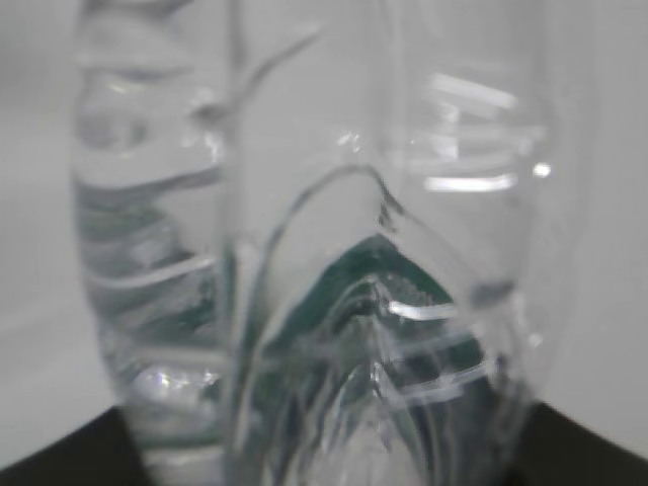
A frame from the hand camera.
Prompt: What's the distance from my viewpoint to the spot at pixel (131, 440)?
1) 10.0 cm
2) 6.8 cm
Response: 2

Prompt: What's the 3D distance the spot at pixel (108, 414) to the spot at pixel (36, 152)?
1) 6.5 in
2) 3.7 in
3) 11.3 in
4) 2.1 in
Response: 1

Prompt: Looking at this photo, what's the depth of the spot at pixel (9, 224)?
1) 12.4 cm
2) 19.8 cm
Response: 2

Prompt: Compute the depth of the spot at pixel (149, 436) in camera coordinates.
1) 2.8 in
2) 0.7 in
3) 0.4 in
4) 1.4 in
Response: 1

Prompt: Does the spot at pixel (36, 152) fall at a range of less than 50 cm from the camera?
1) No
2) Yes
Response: 2

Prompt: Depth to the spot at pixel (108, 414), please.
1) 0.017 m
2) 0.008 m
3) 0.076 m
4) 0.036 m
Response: 3

